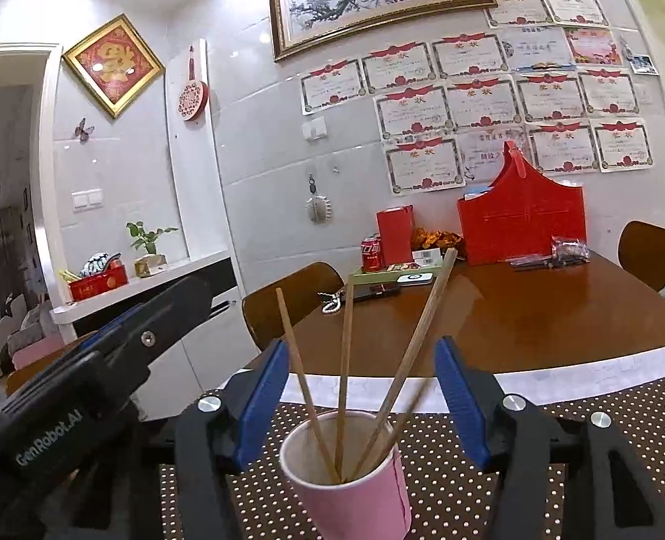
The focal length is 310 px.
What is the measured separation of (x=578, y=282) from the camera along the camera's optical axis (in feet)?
1.83

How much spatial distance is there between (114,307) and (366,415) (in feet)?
3.62

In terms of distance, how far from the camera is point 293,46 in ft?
3.89

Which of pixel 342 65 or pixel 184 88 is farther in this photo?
pixel 184 88

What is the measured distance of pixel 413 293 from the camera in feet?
2.61

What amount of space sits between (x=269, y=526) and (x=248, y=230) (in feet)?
4.57

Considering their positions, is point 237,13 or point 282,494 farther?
point 237,13

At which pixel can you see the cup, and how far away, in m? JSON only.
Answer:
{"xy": [359, 513], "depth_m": 0.159}

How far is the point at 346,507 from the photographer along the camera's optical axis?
0.512 feet

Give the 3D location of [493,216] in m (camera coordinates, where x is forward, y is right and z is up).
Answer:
(0.867, 0.493, 0.164)

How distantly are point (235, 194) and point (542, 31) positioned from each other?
5.265ft

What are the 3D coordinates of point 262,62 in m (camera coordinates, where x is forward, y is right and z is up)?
(1.272, -0.368, 1.012)

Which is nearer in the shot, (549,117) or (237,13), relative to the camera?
(549,117)

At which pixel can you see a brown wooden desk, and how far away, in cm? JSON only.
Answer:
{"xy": [538, 316], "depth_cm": 48.0}

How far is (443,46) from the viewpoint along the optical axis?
0.96m

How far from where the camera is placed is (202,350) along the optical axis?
131.9 centimetres

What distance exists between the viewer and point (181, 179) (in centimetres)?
155.8

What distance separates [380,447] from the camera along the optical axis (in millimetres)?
183

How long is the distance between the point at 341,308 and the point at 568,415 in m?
0.62
